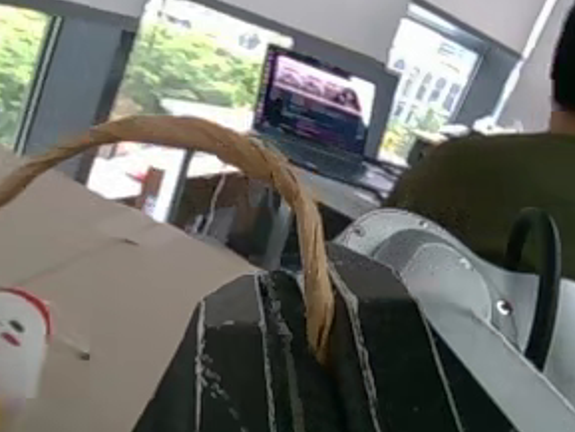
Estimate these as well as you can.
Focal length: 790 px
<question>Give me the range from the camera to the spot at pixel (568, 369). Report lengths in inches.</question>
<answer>Approximately 9.6 inches.</answer>
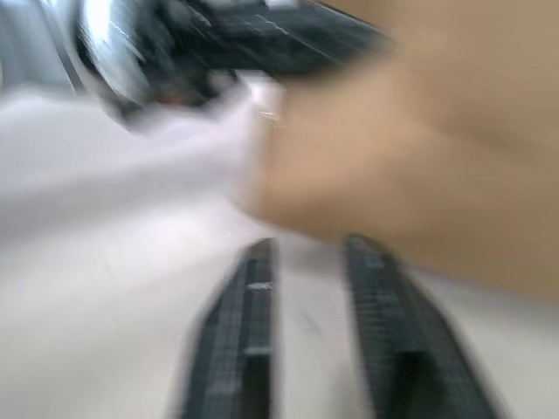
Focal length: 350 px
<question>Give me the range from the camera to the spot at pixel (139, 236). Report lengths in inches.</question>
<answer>Approximately 7.7 inches.</answer>
